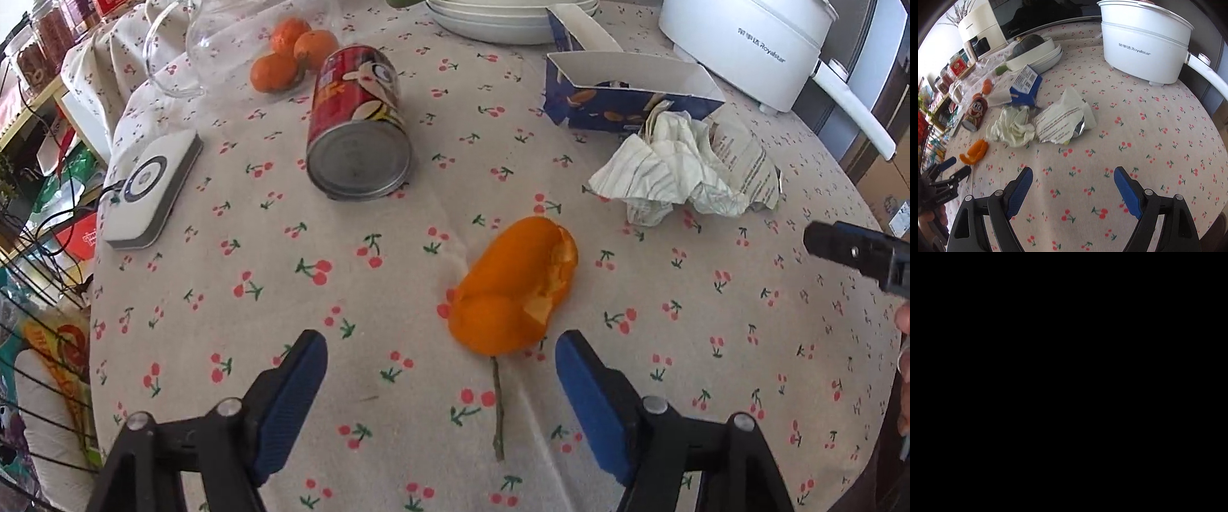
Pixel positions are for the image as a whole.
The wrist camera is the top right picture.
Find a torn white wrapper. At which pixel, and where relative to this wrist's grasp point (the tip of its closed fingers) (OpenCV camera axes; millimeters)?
[1061,124], offset (-17, -52, 24)

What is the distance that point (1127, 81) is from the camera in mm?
217

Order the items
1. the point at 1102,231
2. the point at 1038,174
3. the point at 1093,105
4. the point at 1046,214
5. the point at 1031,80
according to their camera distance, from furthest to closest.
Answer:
the point at 1031,80
the point at 1093,105
the point at 1038,174
the point at 1046,214
the point at 1102,231

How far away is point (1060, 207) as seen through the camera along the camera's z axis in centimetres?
11.7

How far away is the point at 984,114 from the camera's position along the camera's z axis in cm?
25.1

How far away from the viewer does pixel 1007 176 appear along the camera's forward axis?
0.159 meters

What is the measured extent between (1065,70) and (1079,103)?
16.3cm

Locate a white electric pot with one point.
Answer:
(1145, 44)

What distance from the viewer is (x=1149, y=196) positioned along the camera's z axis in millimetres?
62

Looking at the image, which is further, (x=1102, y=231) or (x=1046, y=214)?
(x=1046, y=214)

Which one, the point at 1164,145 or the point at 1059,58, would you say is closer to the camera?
the point at 1164,145

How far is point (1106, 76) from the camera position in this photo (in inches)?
9.15

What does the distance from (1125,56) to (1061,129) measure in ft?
0.638

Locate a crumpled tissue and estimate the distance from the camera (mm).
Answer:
(1013, 126), 156 mm

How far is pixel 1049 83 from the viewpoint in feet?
0.804

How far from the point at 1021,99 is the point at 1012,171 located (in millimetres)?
111

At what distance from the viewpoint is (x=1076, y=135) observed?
151 millimetres

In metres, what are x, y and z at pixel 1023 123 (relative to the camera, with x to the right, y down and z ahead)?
(-0.073, -0.018, 0.163)

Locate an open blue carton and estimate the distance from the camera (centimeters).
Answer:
[1026,85], 21.6 centimeters

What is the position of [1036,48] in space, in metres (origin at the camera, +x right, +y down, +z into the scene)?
(-0.089, -0.210, 0.219)

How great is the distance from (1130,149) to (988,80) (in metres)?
0.486
